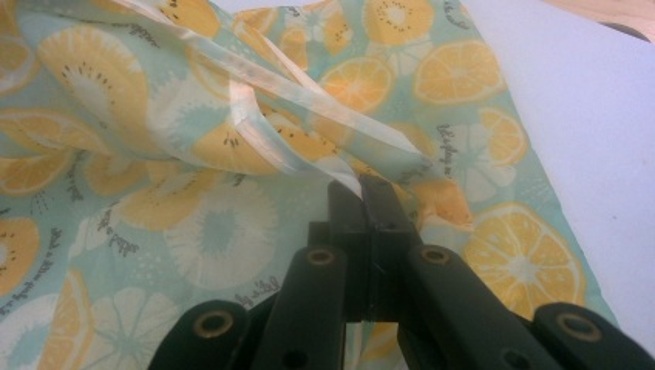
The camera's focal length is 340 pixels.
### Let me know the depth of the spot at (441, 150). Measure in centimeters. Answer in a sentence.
From where the picture was taken, the spot at (441, 150) is about 16.0 cm away.

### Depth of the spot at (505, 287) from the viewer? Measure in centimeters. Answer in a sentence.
Measured from the camera, the spot at (505, 287) is 11.2 cm away.

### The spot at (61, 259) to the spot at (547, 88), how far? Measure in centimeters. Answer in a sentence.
The direct distance between the spot at (61, 259) and the spot at (547, 88) works out to 27.4 cm.

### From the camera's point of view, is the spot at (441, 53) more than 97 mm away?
Yep

